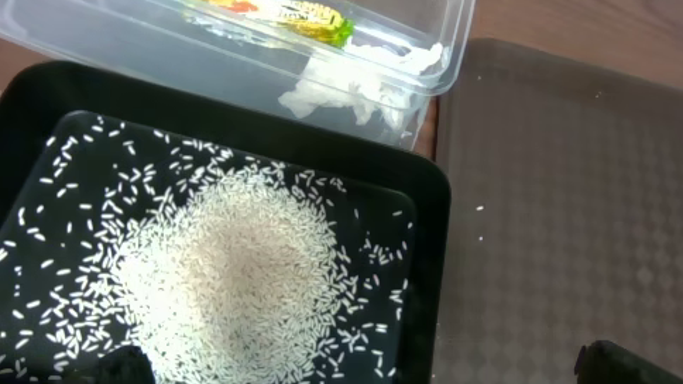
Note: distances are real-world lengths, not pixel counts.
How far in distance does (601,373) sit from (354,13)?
352 mm

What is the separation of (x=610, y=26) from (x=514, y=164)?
0.682 feet

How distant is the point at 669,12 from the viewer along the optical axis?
46.2 centimetres

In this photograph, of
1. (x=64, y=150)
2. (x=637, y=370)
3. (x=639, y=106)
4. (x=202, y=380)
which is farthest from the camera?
(x=639, y=106)

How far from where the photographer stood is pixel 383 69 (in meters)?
0.252

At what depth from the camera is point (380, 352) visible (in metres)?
0.281

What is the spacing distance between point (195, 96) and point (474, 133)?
0.207 meters

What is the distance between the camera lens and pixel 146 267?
27.9 cm

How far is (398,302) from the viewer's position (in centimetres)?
29.5

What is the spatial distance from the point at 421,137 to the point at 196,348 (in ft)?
0.700

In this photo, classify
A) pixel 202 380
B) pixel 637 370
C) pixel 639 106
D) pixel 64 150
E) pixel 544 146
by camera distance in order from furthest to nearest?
pixel 639 106
pixel 544 146
pixel 64 150
pixel 202 380
pixel 637 370

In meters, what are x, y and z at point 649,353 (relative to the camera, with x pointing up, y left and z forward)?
(-0.114, -0.217, 0.307)

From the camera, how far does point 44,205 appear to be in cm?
28.4

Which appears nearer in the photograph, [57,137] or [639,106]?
[57,137]

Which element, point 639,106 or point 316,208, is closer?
point 316,208

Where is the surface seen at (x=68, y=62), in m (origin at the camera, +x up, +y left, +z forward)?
(0.077, 0.164, 0.283)

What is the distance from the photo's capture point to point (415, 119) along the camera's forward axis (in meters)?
0.318

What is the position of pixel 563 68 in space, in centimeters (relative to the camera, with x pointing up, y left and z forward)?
(10.7, -19.2, 38.9)

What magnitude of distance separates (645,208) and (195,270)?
1.128 feet

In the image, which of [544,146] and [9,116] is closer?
[9,116]

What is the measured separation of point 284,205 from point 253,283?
0.057m

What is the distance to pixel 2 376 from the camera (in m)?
0.246

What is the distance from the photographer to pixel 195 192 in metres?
0.303
